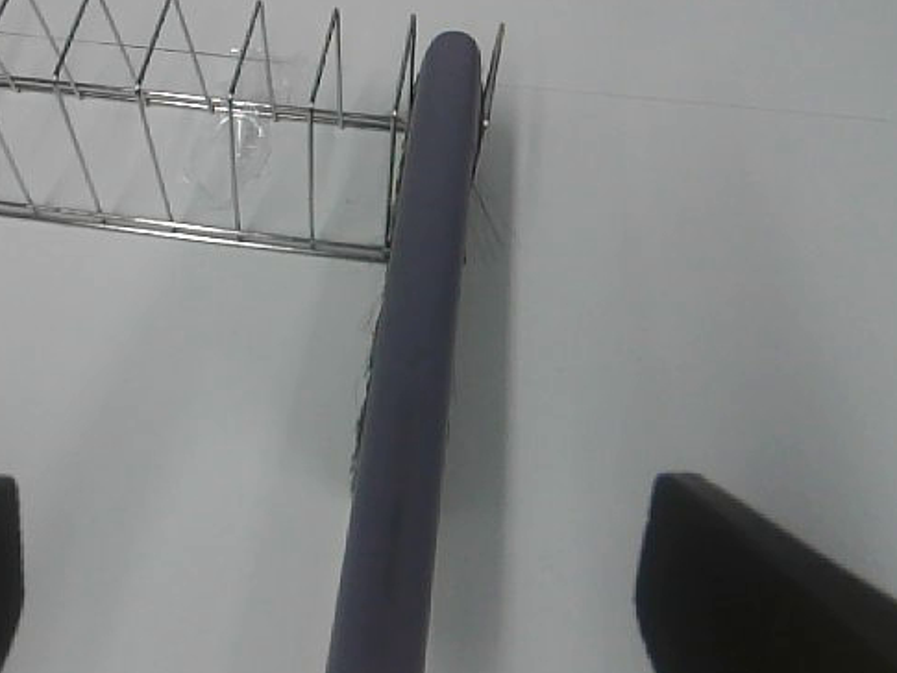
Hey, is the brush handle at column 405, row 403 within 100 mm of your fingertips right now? no
